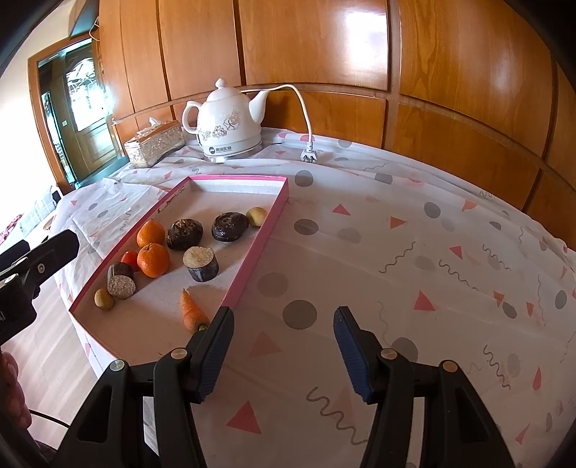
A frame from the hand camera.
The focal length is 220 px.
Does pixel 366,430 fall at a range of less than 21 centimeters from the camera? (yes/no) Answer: yes
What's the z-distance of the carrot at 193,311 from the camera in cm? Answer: 17.6 centimeters
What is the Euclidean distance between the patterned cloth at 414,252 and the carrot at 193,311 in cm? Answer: 25.8 centimeters
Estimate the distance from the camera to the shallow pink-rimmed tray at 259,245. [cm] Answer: 23.4 centimeters
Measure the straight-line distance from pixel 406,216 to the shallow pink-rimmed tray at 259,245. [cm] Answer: 22.3 centimeters
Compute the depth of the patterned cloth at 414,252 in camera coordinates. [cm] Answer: 24.4 centimeters
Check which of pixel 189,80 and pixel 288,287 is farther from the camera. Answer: pixel 189,80
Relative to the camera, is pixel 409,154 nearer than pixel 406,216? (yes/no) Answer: no
